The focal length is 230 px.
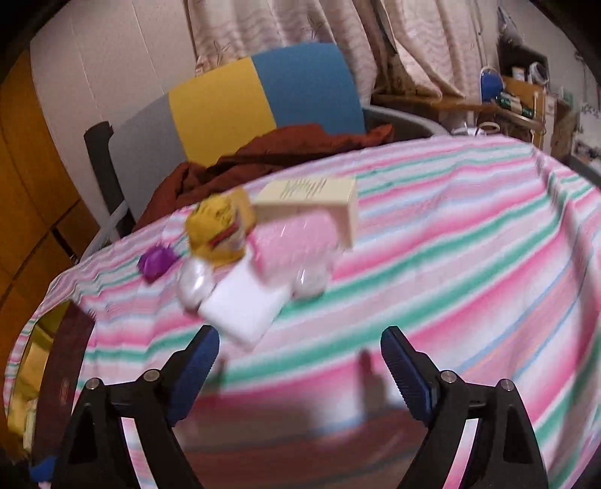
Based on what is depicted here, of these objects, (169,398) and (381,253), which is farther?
(381,253)

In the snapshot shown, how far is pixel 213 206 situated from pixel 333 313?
14.5 cm

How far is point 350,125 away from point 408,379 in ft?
3.237

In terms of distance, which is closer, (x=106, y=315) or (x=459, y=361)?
(x=459, y=361)

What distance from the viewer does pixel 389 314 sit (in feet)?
0.500

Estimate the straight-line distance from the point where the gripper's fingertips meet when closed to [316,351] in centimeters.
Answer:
3.0

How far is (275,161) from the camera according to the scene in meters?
0.472

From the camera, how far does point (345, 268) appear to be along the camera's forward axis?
0.643 ft

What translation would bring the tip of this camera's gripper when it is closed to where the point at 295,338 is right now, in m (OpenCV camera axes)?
(-0.004, 0.017, 0.028)

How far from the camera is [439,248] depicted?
0.181 metres

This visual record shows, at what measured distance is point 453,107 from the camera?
62.6cm

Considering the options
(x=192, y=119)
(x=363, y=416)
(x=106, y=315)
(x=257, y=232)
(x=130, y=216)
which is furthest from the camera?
(x=130, y=216)

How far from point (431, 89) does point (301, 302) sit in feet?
3.959

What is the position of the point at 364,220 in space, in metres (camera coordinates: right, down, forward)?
(0.070, -0.046, 0.238)

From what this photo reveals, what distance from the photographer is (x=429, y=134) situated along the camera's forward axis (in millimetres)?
499

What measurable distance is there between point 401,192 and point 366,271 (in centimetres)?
14.0

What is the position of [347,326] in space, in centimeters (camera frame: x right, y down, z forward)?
(3.4, 4.4, 15.5)

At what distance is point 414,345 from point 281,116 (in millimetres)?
903

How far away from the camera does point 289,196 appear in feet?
0.676

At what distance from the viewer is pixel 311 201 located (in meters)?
0.193

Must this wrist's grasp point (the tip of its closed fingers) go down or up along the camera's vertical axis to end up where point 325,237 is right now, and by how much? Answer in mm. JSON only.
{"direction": "up", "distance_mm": 56}

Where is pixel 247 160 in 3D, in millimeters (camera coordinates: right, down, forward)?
(-118, -235, 484)

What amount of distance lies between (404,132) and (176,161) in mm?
865

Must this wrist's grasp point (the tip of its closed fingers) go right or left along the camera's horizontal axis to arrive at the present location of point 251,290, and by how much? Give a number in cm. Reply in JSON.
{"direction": "left", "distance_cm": 3.8}

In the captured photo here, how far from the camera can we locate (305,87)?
723mm

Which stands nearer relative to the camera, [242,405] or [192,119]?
[242,405]

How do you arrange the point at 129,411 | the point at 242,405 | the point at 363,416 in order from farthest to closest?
the point at 242,405 > the point at 363,416 > the point at 129,411
